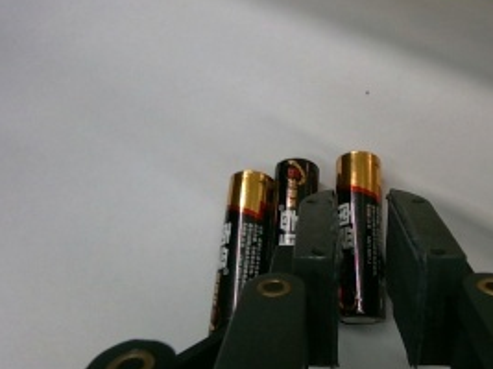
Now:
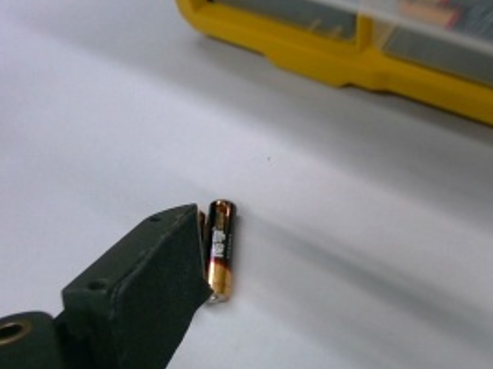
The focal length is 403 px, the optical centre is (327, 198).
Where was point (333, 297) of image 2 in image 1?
out of view
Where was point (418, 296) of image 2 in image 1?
out of view
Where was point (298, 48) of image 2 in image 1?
out of view
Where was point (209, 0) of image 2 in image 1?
out of view
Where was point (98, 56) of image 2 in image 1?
out of view
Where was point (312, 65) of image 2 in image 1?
out of view
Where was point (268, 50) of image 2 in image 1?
out of view
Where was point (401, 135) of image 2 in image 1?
out of view
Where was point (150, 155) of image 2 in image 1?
[211, 84]
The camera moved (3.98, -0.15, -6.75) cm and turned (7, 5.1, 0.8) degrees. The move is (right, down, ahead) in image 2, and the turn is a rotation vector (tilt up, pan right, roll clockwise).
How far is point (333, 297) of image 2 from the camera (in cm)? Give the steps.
Same point in image 1: out of view, so can't triangulate
Estimated depth ≈ 18.0 cm
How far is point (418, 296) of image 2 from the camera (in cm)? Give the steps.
Same point in image 1: out of view, so can't triangulate
Estimated depth ≈ 17.9 cm
